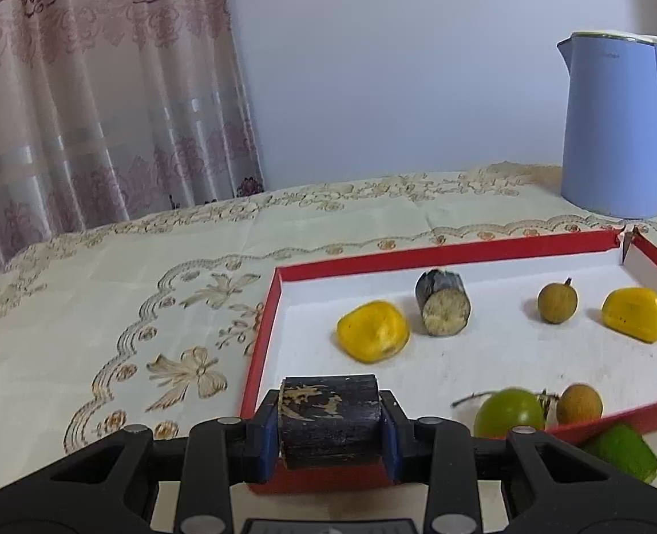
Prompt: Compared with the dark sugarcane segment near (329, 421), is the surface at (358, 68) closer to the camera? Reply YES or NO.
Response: NO

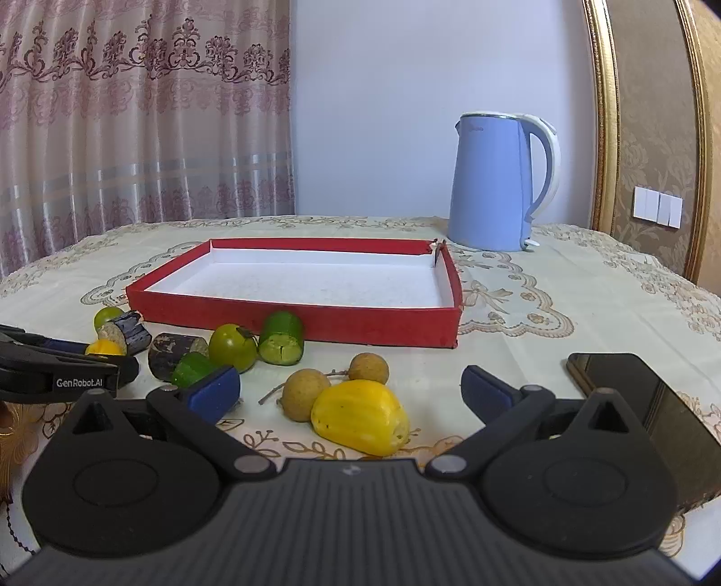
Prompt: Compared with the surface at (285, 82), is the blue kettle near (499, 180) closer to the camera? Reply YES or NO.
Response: YES

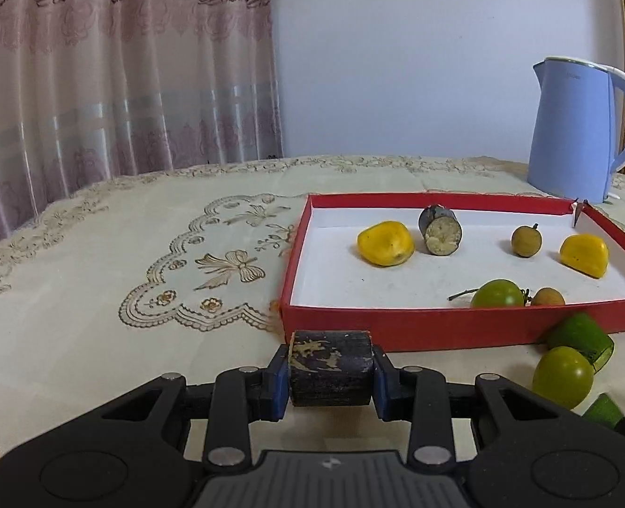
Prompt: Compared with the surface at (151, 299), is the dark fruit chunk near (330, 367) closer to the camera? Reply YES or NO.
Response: YES

